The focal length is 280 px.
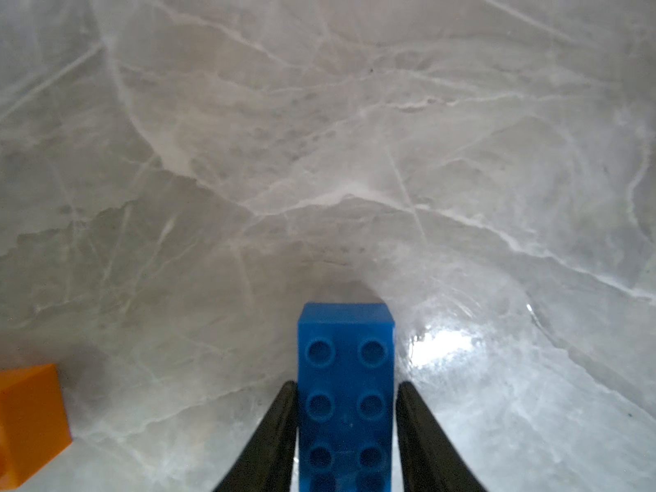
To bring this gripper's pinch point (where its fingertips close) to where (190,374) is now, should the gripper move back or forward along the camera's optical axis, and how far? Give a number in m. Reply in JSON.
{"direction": "forward", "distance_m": 0.017}

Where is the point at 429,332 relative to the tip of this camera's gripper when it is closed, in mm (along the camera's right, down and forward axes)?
(33, -17, 11)

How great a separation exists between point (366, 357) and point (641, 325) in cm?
11.4

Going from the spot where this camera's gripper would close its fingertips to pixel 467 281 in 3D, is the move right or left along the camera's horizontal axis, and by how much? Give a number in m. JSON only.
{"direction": "right", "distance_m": 0.048}

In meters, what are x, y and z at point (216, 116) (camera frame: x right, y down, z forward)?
(-0.040, -0.044, 0.103)

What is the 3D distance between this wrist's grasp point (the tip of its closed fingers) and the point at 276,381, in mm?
31

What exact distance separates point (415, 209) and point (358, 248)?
26 mm

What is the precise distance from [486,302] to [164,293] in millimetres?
125

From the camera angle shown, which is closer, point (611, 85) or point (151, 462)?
point (611, 85)

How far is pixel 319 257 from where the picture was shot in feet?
0.347

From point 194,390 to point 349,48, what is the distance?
0.443ft

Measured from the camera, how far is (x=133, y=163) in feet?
0.349

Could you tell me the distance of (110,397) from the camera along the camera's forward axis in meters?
0.116

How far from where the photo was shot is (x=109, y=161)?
4.20 inches

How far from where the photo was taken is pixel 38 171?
0.109 meters

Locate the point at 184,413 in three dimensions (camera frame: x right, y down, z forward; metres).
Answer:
(-0.057, 0.062, 0.115)

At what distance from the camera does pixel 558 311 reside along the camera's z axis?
103mm

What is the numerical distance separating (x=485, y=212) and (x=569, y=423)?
0.089m

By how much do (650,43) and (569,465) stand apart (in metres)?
0.157

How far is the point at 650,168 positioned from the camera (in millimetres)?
96

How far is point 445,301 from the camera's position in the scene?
0.105 meters

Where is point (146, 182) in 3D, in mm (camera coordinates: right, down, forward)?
(-67, -22, 107)

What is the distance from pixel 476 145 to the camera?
3.89 inches
